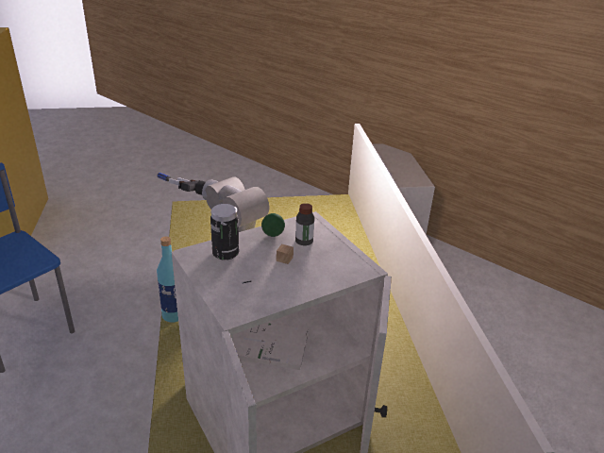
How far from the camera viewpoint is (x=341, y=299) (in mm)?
1444

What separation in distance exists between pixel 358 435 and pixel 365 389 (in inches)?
5.68

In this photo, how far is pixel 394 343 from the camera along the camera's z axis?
1797 millimetres

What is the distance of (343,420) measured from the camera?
59.73 inches

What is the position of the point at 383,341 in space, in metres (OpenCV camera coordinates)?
(0.158, 0.223, 1.114)

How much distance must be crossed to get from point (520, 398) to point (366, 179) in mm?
1218

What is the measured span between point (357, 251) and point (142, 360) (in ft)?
5.995

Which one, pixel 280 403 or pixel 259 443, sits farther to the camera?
pixel 280 403

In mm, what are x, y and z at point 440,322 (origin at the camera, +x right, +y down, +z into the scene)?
(376, 261, 1572)

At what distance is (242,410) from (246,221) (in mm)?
728

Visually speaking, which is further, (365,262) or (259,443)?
(259,443)

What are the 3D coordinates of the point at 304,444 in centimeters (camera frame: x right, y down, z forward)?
(0.6, 55.5, 144.6)

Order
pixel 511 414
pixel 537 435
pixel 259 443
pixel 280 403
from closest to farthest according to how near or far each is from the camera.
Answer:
pixel 537 435
pixel 511 414
pixel 259 443
pixel 280 403

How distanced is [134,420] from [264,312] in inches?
65.25

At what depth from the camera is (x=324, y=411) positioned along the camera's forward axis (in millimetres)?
1537

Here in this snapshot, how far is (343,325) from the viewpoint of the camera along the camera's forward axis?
1470 mm

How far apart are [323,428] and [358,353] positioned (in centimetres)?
25.5

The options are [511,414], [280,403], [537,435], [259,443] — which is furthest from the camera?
[280,403]

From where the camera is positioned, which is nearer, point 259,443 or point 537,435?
point 537,435

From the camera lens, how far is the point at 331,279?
1238 mm

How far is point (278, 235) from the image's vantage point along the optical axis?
1.377m

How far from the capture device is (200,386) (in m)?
1.381

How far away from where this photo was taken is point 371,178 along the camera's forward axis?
86.71 inches
